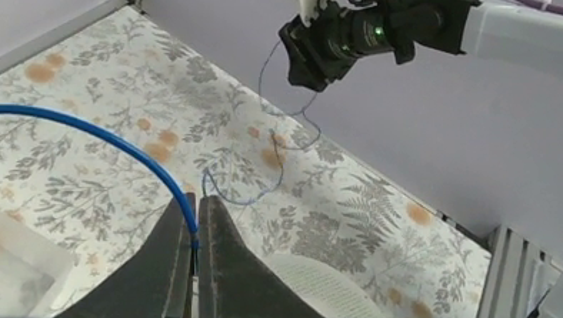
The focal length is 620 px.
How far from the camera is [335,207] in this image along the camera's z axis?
2.959 ft

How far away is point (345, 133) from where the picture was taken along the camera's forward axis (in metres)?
1.034

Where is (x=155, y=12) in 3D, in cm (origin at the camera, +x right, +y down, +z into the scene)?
(-23.1, -26.8, 108.6)

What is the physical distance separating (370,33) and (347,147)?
345 mm

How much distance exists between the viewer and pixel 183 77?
953 mm

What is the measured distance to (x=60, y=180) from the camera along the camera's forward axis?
72.1 centimetres

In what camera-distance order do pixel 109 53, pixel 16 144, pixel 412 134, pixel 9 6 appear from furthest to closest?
pixel 412 134, pixel 109 53, pixel 9 6, pixel 16 144

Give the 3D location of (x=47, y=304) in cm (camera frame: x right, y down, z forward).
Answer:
(-24.0, 14.9, 61.3)

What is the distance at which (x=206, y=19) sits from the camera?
3.451ft

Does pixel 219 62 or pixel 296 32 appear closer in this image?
pixel 296 32

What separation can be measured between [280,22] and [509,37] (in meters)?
0.463

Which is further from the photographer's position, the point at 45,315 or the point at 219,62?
the point at 219,62

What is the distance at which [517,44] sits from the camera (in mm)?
609

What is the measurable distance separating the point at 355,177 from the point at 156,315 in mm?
901

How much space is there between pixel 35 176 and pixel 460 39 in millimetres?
500

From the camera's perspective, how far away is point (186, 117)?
2.937 ft

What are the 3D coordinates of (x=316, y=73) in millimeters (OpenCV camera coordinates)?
(43, -111, 796)

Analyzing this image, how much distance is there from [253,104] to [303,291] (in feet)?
1.240

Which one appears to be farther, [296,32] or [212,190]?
[212,190]

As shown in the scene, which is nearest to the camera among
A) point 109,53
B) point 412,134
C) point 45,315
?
point 45,315

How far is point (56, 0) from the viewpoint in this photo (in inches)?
34.53

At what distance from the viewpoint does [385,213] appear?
94.0cm

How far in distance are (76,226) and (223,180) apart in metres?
0.222
